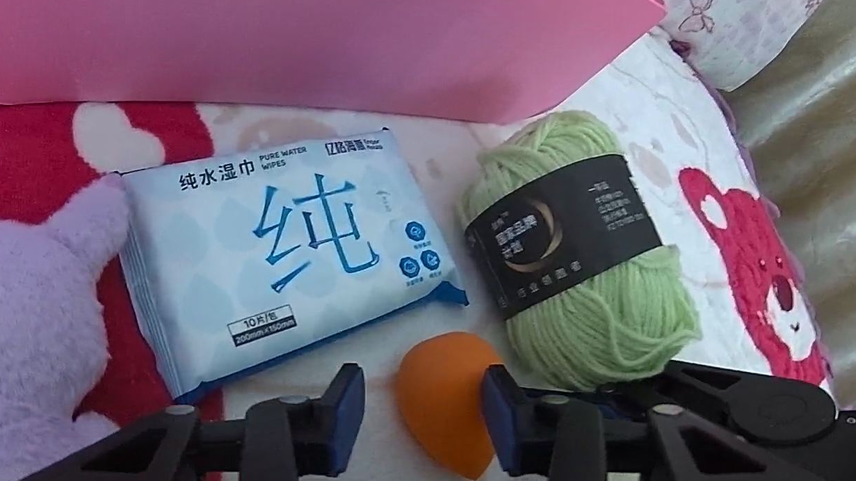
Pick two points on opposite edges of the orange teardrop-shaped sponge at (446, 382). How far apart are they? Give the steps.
Physical size ≈ 4.5 cm
Edges: (439, 463), (452, 332)
Size in the image = √((452 - 439)² + (463 - 332)²) = 132 px
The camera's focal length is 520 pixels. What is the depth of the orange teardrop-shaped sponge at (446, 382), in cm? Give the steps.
Depth = focal length × physical size / size in the image = 520 × 4.5 / 132 = 17.7 cm
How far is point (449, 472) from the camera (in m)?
0.180
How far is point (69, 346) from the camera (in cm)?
11.0
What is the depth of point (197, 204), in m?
0.161
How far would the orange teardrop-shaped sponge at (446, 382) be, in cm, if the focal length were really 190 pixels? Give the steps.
Depth = focal length × physical size / size in the image = 190 × 4.5 / 132 = 6.5 cm
